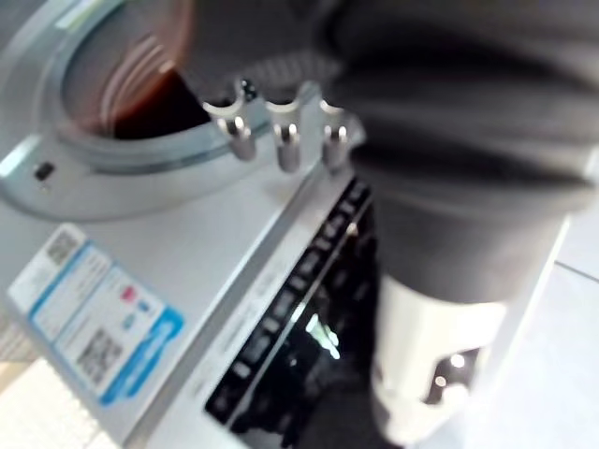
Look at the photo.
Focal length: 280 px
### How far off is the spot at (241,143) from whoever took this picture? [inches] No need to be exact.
Close to 6 inches.

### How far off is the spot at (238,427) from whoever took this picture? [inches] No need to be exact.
Close to 5 inches.

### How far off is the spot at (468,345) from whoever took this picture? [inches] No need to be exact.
Close to 3 inches.

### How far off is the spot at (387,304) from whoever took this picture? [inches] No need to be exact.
Close to 3 inches.

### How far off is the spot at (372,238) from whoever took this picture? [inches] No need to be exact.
Close to 6 inches.

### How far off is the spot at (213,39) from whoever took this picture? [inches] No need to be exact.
Close to 3 inches.

